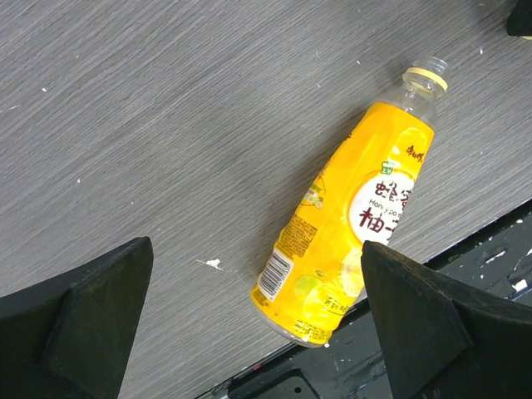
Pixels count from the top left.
Tell me how far the end effector's fingertips are from the yellow juice bottle. Report lengths in mm. Reply in plain English.
=> The gap between the jaw tips and the yellow juice bottle is about 111 millimeters.
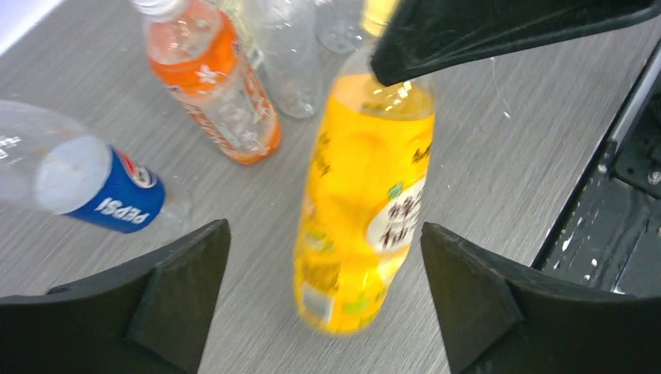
Tell me how far the end effector's fingertips are from the yellow juice bottle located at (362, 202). Report lengths in mm. Reply in plain English.
=> The gap between the jaw tips and the yellow juice bottle is about 27 millimeters.
